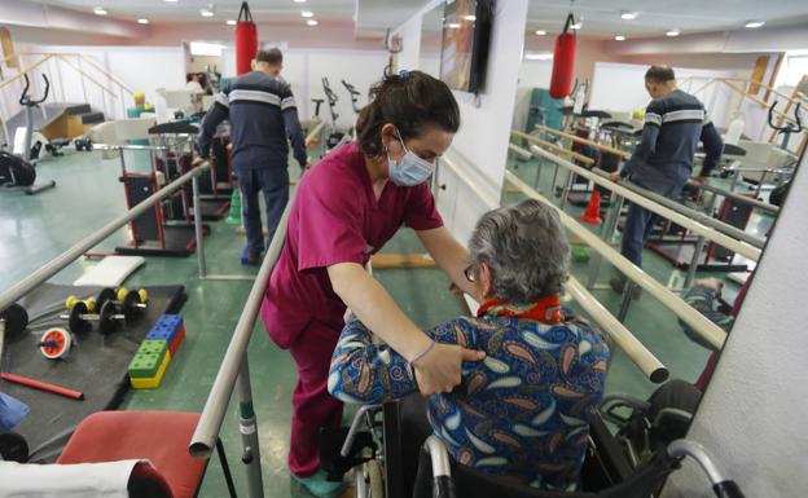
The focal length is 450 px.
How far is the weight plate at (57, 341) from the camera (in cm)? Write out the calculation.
Edge pixels: (38, 343), (72, 343)
Actual size: about 17.3 cm
Size in the image = 72 - 38 = 34 px
Distance from the camera = focal length * actual size / size in the image = 450 * 17.3 / 34 = 229.0 cm
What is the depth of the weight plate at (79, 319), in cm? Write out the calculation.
Edge pixels: (77, 301), (80, 334)
Actual size: about 18.7 cm
Size in the image = sqrt((80 - 77)^2 + (334 - 301)^2) = 33 px
Distance from the camera = focal length * actual size / size in the image = 450 * 18.7 / 33 = 255.0 cm
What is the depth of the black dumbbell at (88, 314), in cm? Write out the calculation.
Edge pixels: (61, 315), (125, 319)
Actual size: about 36.1 cm
Size in the image = sqrt((125 - 61)^2 + (319 - 315)^2) = 64 px
Distance from the camera = focal length * actual size / size in the image = 450 * 36.1 / 64 = 253.8 cm
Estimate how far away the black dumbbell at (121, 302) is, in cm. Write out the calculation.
Edge pixels: (95, 303), (147, 305)
Actual size: about 30.9 cm
Size in the image = sqrt((147 - 95)^2 + (305 - 303)^2) = 52 px
Distance from the camera = focal length * actual size / size in the image = 450 * 30.9 / 52 = 267.4 cm
